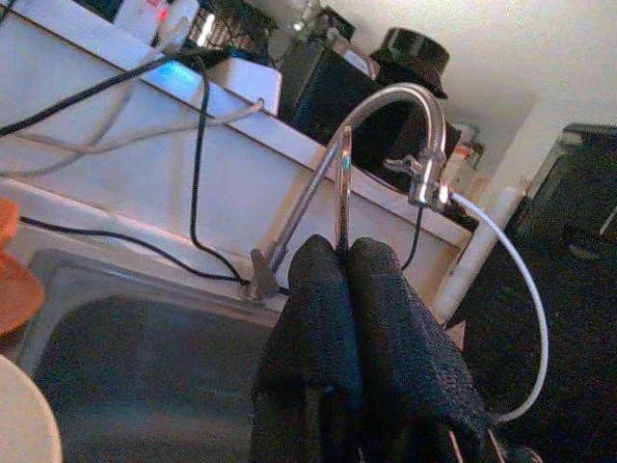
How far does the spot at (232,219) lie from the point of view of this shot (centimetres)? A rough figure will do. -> 54 centimetres
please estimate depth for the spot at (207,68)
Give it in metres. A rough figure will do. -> 0.48 metres
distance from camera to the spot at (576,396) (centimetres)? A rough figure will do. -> 45 centimetres
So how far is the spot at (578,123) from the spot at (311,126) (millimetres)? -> 388 millimetres
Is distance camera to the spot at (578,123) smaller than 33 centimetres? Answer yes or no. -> no
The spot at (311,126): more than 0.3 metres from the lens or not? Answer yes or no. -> yes
